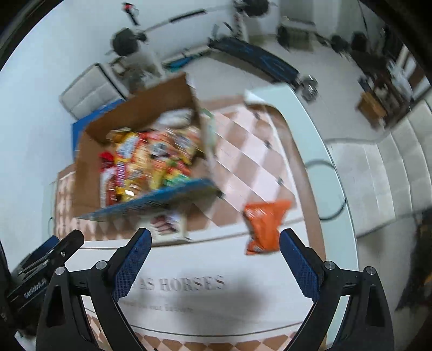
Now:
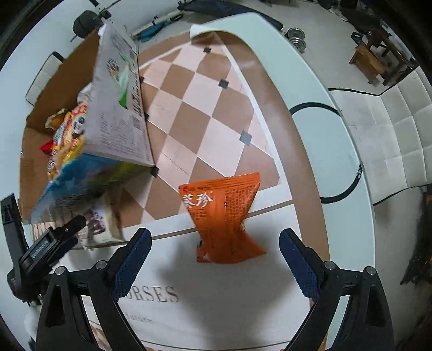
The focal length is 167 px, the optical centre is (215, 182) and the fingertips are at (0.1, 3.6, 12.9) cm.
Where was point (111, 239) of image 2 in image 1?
[182, 238]
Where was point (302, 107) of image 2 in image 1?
[312, 163]
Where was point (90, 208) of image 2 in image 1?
[163, 214]
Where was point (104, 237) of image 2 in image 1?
[176, 237]
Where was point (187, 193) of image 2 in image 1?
[249, 209]
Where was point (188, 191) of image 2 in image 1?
[249, 207]
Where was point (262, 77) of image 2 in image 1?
[290, 142]
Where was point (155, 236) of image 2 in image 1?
[216, 238]
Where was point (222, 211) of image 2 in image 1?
[270, 221]
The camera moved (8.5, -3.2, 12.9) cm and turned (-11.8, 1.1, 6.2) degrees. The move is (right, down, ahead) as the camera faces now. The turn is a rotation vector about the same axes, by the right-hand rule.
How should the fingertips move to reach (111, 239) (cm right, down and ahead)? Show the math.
Match in image 1: (182, 238)
Lens distortion: too large to triangulate
Depth ≈ 20.2 cm
Right of the camera ≈ -15.4 cm
Down from the camera ≈ 8.4 cm
Offset = (right, down, depth) - fingertips = (-15.4, 8.4, 20.2) - (0.1, 3.6, 12.9) = (-15.5, 4.8, 7.3) cm
Would the fingertips close on that exact spot? no
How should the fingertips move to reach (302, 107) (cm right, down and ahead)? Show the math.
Match in image 1: (312, 163)
Lens distortion: too large to triangulate
Depth ≈ 18.1 cm
Right of the camera ≈ 11.4 cm
Down from the camera ≈ -9.8 cm
Offset = (right, down, depth) - fingertips = (11.4, -9.8, 18.1) - (0.1, 3.6, 12.9) = (11.3, -13.4, 5.2) cm
Would the fingertips close on that exact spot? no
